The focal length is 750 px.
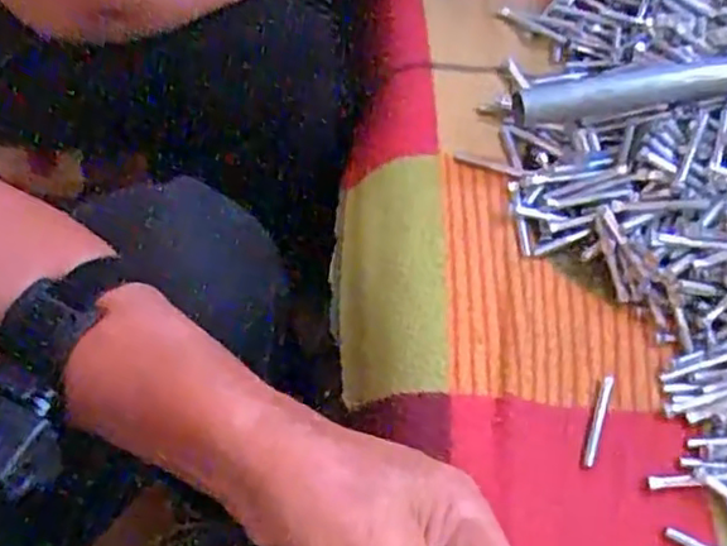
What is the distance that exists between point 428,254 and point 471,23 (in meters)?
0.22

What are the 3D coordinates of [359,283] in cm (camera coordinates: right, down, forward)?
(-0.3, 0.7, 50.7)

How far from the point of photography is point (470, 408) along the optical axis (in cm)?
43.3

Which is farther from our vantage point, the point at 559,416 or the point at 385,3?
the point at 385,3

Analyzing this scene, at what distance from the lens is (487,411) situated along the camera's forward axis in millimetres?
431

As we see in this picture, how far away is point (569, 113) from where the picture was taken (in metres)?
0.51

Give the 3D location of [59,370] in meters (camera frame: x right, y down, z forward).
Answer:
(-0.134, 0.043, 0.331)

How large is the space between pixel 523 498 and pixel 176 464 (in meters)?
0.19

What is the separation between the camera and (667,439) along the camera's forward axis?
17.55 inches

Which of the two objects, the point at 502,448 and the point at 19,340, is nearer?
the point at 19,340

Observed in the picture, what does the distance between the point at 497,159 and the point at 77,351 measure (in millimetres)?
320

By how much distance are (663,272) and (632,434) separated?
10.0cm

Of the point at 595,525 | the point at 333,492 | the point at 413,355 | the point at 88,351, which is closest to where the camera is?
the point at 333,492

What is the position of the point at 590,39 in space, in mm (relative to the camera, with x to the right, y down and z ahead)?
(175, -180, 579)

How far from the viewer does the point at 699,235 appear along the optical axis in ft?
1.52

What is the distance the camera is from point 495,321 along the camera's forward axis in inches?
18.20

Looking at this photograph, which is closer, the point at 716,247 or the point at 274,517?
the point at 274,517

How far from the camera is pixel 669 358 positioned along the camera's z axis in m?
0.47

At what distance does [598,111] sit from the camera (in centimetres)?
50.7

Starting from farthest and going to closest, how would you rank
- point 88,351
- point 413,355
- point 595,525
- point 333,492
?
point 413,355
point 595,525
point 88,351
point 333,492

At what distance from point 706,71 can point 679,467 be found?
10.03 inches

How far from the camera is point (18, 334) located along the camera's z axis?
0.33 meters

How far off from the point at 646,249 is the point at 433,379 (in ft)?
0.51
